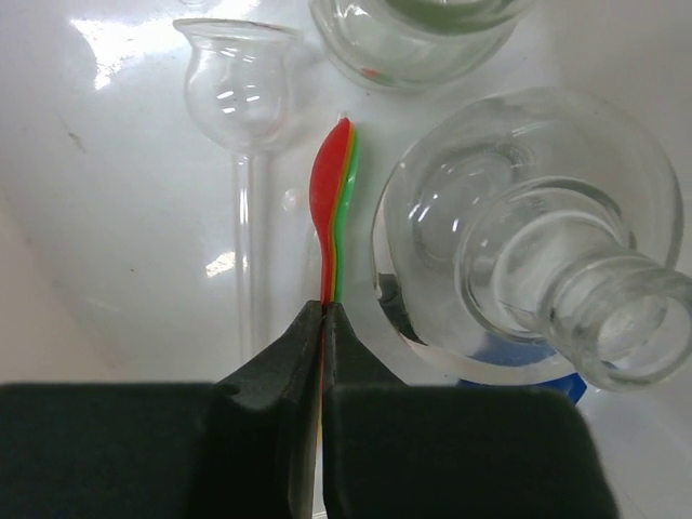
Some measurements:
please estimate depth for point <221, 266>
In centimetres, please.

15.7cm

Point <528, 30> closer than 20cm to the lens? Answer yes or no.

yes

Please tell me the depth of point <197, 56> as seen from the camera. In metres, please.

0.133m

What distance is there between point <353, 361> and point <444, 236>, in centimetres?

3.7cm

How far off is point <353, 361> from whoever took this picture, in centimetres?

9.0cm

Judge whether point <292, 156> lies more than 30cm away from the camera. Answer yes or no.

no

